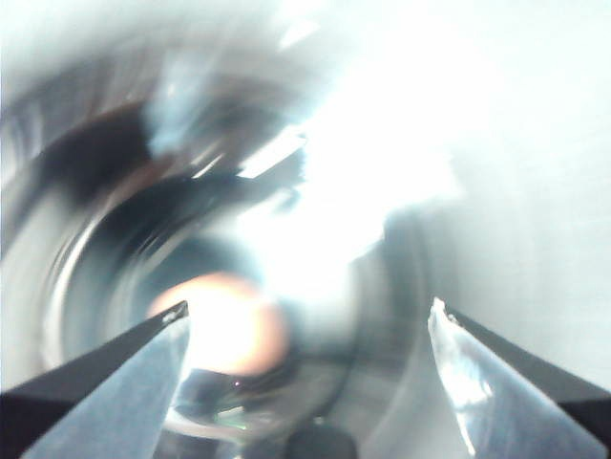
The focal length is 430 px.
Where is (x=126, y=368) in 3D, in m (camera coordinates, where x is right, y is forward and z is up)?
(-0.034, 0.080, -0.026)

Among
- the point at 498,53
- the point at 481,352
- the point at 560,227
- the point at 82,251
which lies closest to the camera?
the point at 481,352

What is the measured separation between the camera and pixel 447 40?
36.0 centimetres

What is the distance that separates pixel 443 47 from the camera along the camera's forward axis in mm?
358

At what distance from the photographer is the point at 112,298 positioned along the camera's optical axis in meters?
0.254

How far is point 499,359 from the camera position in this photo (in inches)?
3.54

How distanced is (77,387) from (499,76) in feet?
1.249

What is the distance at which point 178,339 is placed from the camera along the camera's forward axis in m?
0.106

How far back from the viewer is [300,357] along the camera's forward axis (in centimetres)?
26.4

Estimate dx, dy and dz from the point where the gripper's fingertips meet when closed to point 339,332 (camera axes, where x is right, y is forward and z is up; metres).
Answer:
(0.017, 0.136, -0.039)

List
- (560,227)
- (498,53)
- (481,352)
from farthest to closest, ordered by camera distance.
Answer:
(498,53) → (560,227) → (481,352)

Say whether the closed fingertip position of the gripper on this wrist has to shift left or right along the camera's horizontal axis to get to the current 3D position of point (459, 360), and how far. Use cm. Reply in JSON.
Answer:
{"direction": "right", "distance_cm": 3.5}

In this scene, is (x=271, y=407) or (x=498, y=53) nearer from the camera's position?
(x=271, y=407)

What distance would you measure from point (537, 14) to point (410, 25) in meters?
0.118

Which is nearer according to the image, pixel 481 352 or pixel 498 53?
pixel 481 352

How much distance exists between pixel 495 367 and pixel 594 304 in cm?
28.2

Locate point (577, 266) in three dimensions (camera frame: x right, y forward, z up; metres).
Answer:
(0.197, 0.323, -0.028)

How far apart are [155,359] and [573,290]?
31.7 centimetres

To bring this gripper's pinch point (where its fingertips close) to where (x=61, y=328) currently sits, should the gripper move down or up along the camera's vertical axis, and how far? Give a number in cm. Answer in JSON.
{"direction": "down", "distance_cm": 2.9}

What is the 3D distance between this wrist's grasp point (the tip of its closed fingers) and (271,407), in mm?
143

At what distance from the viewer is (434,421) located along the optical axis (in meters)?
0.267

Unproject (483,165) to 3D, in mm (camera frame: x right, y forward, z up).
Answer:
(134, 339, 49)

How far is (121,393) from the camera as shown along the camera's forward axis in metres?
0.079

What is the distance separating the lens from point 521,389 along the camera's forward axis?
0.079 metres

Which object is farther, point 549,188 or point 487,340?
point 549,188

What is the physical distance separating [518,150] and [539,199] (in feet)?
0.140

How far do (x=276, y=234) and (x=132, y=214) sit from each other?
88 mm
